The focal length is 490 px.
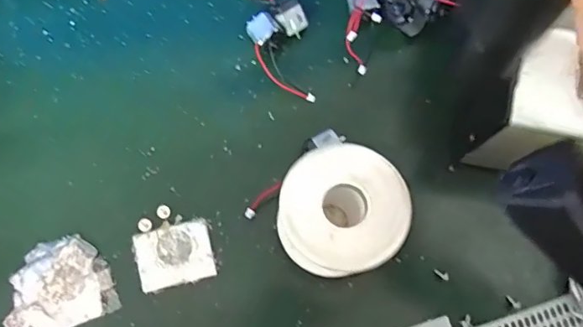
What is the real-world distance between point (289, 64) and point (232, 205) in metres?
0.102

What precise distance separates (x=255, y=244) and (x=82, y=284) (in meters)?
0.108

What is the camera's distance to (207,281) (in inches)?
11.84

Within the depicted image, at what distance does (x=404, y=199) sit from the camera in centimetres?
25.2

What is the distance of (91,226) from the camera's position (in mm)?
307

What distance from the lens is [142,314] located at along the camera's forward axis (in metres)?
0.293

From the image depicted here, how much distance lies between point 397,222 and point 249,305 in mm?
110

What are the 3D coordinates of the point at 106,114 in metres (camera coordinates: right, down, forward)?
(-0.125, -0.033, 0.325)

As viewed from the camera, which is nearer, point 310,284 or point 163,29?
point 310,284

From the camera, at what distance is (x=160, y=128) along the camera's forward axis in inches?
12.75

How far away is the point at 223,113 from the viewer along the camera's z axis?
327 mm

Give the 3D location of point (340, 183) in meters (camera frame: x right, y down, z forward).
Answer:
(0.025, 0.010, 0.254)

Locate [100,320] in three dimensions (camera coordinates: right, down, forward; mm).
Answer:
(-116, 95, 292)

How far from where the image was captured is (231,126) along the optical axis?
0.324 metres

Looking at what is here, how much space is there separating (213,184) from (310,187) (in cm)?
8.7

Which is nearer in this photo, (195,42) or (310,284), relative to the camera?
(310,284)

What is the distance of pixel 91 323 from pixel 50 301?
0.028m

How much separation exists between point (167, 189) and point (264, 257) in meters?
0.076

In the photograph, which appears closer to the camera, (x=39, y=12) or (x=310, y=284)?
(x=310, y=284)

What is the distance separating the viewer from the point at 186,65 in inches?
13.27

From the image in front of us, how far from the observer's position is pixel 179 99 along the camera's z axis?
330mm
